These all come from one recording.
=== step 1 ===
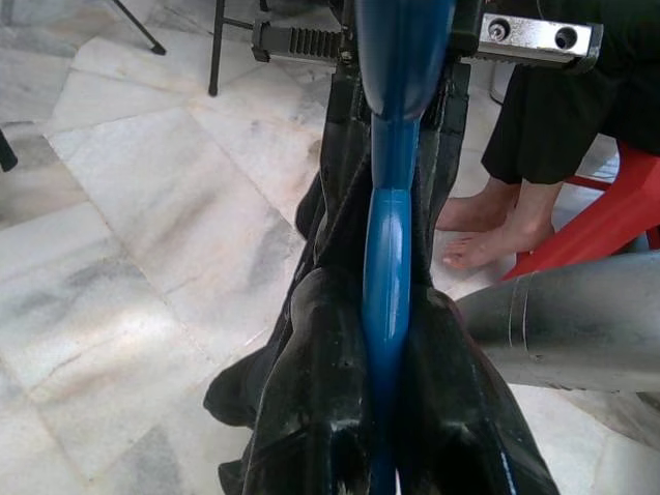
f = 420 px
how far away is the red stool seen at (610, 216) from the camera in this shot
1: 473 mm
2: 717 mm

2

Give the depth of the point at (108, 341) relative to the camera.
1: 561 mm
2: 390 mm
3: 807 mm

3

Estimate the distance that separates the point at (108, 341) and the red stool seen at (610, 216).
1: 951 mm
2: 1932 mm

1

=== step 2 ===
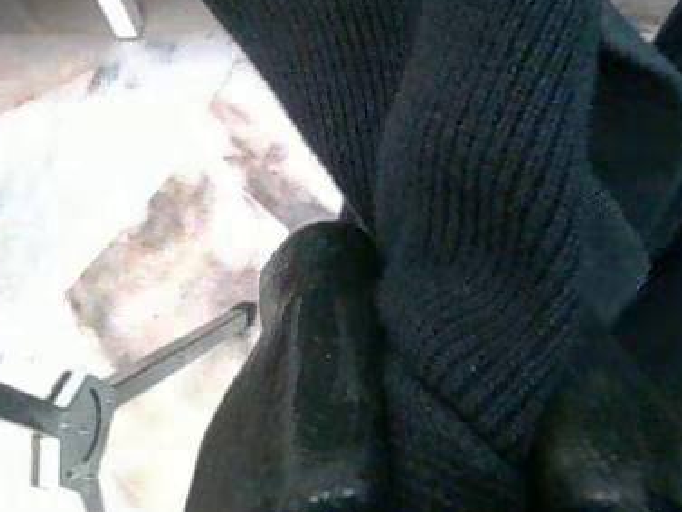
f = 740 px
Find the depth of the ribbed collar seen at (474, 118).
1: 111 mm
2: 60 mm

2

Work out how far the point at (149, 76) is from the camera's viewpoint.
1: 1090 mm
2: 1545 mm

1

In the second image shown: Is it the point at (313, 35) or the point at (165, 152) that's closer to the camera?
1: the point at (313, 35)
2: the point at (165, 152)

1

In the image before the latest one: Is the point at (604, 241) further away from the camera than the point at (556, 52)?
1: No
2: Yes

2

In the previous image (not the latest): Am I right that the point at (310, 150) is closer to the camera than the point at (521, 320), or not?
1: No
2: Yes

1

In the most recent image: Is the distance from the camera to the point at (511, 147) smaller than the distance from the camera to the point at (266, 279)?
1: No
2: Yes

2

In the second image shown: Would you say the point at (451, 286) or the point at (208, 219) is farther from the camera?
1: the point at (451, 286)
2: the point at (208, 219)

2

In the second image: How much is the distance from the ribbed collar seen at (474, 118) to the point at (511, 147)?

4 mm.

